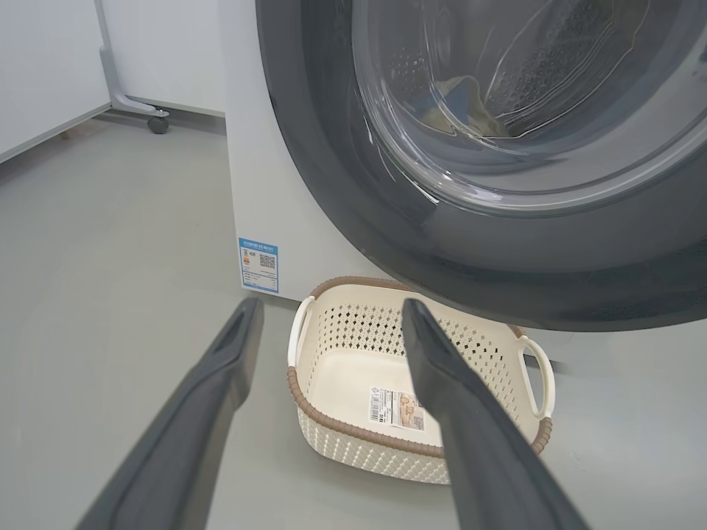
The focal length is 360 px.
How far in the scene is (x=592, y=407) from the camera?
1.873ft

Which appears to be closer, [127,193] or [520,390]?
[520,390]

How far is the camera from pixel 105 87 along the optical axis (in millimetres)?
991

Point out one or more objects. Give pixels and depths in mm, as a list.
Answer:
- blue sticker (258, 266): 582 mm

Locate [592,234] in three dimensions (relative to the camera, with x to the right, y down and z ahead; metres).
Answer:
(0.237, -0.030, 0.369)

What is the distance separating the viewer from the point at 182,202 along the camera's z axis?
849mm

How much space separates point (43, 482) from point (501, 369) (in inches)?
22.72

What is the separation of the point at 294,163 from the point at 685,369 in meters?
0.76

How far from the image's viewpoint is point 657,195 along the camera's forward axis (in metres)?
0.35

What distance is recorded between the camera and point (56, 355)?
514 mm

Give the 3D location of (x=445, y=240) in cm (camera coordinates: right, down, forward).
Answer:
(10.4, -2.8, 41.6)

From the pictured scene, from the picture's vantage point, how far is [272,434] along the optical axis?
47.4 cm

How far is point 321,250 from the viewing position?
531 millimetres

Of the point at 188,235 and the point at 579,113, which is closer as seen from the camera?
the point at 579,113

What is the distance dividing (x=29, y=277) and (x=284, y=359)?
509 millimetres

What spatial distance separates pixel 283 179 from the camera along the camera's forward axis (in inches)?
18.24

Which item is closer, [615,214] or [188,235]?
[615,214]

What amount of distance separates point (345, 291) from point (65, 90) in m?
0.98
